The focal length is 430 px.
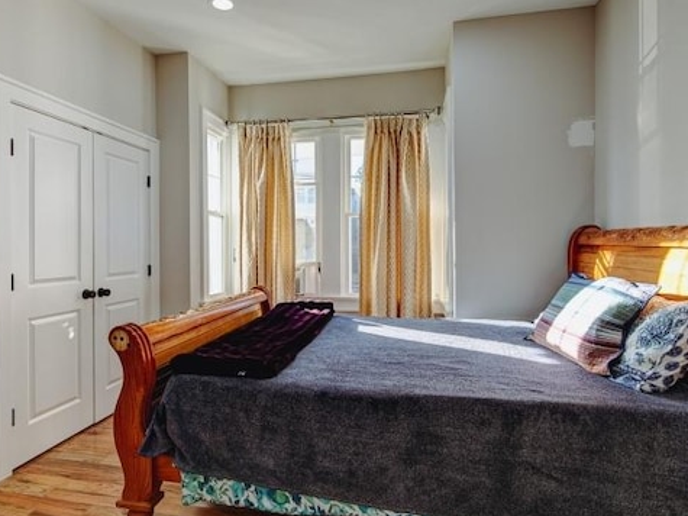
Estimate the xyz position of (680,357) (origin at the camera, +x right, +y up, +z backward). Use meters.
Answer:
(1.20, -0.35, -1.63)

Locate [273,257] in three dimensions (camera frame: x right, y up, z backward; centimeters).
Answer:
(-69, 1, -411)

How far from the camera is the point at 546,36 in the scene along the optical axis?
3083mm

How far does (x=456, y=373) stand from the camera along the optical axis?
184cm

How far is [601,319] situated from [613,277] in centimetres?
57

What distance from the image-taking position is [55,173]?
100 inches

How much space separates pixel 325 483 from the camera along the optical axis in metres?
1.60

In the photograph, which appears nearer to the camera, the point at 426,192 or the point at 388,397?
the point at 388,397

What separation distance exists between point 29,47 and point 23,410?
2082mm

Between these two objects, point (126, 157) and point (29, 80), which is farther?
point (126, 157)

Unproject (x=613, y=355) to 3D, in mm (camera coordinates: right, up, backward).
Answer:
(1093, -396, -1839)

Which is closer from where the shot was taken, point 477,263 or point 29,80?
point 29,80

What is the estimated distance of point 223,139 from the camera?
13.8ft

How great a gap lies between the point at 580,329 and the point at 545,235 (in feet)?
4.07

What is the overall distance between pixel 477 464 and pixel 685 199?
5.31 ft

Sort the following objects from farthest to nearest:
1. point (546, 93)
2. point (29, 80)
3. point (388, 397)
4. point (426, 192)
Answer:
point (426, 192) → point (546, 93) → point (29, 80) → point (388, 397)

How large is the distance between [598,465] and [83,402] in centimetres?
294

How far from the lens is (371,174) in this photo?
3959 mm

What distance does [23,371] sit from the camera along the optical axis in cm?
234

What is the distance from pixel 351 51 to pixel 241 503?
11.0ft

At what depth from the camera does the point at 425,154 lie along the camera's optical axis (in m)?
3.89

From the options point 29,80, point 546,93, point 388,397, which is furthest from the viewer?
point 546,93

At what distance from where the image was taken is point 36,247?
242 centimetres
